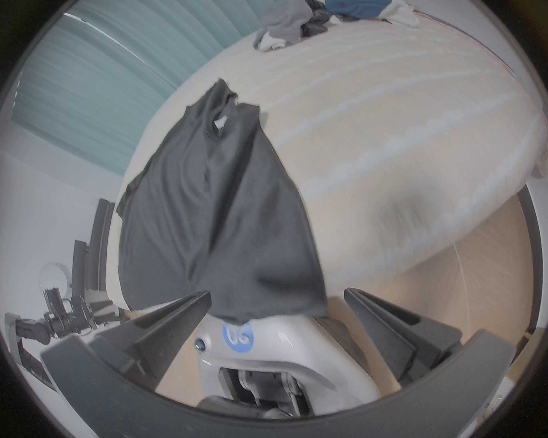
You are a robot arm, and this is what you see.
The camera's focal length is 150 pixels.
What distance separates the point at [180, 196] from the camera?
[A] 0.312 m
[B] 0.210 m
B
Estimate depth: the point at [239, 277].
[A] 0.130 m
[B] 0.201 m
A
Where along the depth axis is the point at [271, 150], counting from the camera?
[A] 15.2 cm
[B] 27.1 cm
A
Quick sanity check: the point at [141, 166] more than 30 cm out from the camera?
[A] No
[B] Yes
B
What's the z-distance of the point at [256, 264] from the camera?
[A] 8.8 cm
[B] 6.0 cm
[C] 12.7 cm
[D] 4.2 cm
C
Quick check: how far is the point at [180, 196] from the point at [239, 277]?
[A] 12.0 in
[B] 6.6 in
B
